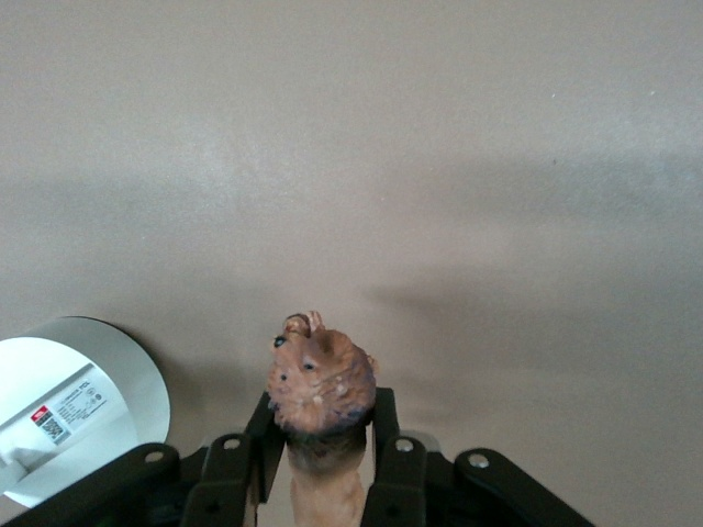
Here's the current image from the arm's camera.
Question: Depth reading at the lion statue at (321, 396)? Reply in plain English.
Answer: 0.118 meters, roughly.

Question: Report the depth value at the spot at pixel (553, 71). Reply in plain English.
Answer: The camera is 0.214 meters from the spot at pixel (553, 71).

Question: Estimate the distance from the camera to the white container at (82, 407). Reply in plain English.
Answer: It's roughly 0.249 meters from the lens.

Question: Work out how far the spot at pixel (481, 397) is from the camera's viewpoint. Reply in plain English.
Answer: The camera is 0.254 meters from the spot at pixel (481, 397).

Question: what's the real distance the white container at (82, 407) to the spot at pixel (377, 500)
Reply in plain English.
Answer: Roughly 0.233 meters.

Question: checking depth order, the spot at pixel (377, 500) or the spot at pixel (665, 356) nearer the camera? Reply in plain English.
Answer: Looks like the spot at pixel (377, 500).

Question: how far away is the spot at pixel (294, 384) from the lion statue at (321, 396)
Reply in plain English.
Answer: About 0.008 meters, straight-line.

